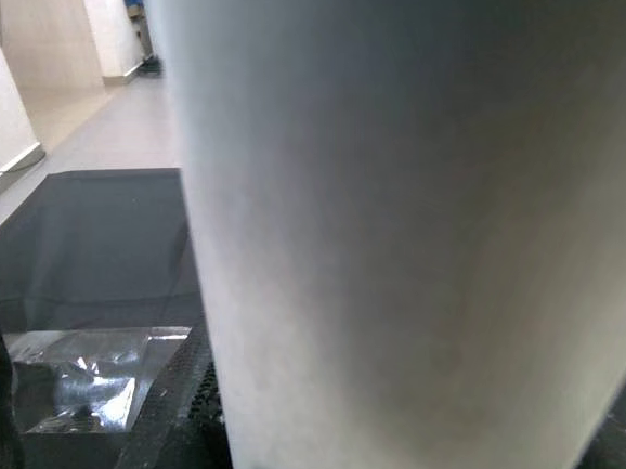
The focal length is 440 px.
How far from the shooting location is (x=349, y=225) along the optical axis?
46mm

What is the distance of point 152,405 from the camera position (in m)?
0.063

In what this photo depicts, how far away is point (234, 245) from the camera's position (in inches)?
2.04

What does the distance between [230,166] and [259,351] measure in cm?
2.6

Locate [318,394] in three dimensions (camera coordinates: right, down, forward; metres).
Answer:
(0.001, 0.021, 0.058)

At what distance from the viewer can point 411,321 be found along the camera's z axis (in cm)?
5.0

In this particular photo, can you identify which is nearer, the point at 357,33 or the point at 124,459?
the point at 357,33

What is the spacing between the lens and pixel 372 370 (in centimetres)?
5.4

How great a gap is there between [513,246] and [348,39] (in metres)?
0.026

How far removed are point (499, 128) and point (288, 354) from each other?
3.6 centimetres

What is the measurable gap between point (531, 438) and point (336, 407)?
0.085 ft

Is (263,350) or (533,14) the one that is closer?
(533,14)

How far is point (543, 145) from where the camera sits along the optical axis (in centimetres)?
3.9

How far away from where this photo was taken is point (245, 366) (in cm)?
6.1

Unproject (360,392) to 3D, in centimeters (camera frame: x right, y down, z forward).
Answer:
(0.6, 2.0, 5.6)

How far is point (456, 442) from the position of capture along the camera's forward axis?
2.25 inches

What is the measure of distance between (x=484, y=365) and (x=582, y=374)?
13 millimetres

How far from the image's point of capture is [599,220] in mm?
43

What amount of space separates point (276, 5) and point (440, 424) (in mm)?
51

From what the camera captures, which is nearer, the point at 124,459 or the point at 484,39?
the point at 484,39

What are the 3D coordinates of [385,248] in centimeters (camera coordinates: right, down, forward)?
(0.8, 0.1, 4.7)
